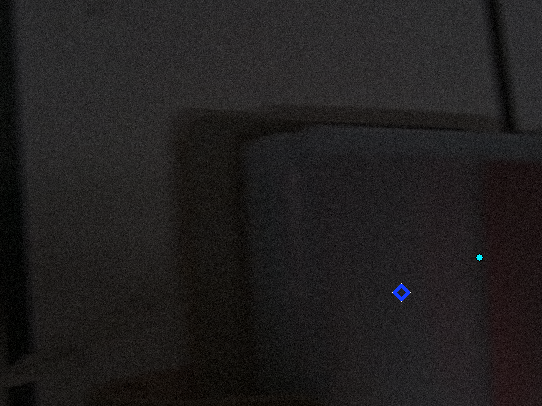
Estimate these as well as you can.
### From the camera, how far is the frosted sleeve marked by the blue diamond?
Around 0.101 m.

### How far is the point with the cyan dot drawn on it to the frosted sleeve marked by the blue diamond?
I'd say 0.017 m.

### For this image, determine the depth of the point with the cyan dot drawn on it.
Its depth is about 0.106 m.

